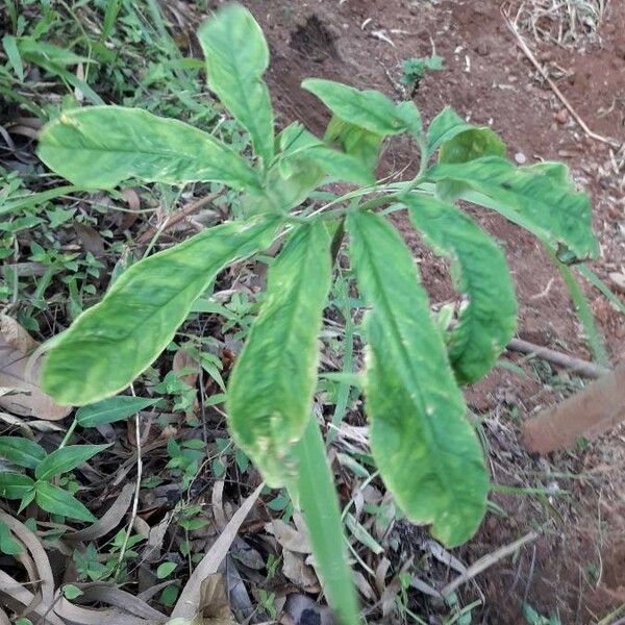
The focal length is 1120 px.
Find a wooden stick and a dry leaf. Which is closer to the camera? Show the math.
Wooden stick: pixel (554, 85), depth ≈ 140.7 cm
Dry leaf: pixel (289, 536), depth ≈ 88.6 cm
Depths: 88.6 < 140.7
Answer: dry leaf
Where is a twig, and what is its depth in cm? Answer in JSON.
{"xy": [135, 489], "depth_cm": 87.4}
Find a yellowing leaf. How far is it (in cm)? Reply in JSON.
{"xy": [413, 391], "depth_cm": 62.8}
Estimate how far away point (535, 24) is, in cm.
146.0
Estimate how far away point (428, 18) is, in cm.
143.1
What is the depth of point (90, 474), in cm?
88.1
